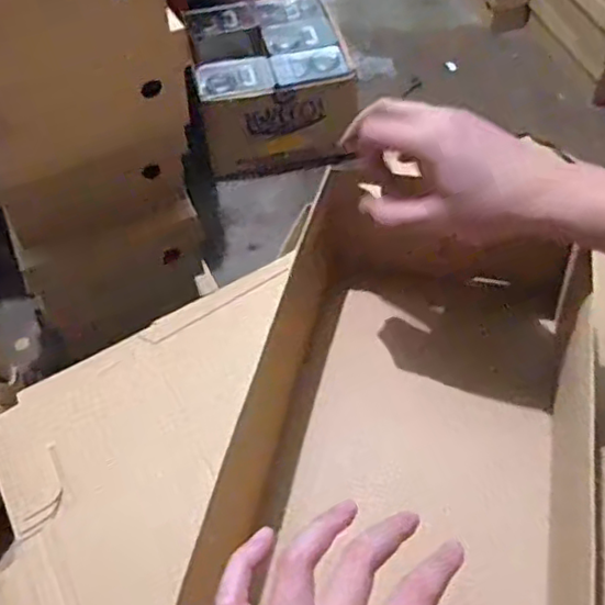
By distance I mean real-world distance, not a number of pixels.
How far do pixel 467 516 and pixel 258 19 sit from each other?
4.169 feet

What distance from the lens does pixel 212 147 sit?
55.66 inches

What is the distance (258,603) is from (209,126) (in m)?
1.17

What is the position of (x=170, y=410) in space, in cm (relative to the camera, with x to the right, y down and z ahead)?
(-10.7, 8.3, 56.7)

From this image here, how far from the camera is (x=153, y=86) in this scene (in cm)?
66.1

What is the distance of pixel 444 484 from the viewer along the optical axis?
0.51 metres

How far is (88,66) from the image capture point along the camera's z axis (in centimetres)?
61.7

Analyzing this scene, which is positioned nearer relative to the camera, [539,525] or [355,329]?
[539,525]

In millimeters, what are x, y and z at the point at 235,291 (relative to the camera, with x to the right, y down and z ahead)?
(-60, -13, 609)

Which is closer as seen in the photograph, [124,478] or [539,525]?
[539,525]

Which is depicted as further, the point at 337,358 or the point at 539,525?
the point at 337,358

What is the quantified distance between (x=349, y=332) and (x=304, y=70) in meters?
0.92

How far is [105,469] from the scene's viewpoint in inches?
21.22

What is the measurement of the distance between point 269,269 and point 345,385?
122 millimetres

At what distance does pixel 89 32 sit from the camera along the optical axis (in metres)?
0.58

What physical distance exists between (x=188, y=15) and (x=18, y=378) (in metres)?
0.85

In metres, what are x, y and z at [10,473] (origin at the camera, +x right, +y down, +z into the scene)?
(-0.223, 0.127, 0.541)

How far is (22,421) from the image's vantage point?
563 mm

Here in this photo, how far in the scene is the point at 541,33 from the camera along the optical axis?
1.64 m

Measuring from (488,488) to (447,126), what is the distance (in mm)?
257

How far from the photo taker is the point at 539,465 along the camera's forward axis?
501 mm
